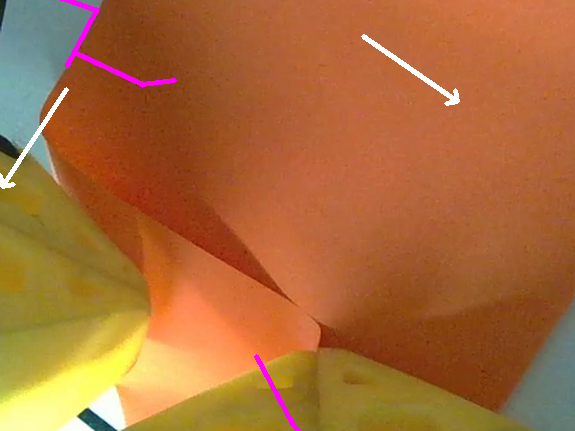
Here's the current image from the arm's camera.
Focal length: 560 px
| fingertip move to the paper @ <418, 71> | Right: 0.015 m, up: 0.049 m, forward: 0.015 m. |
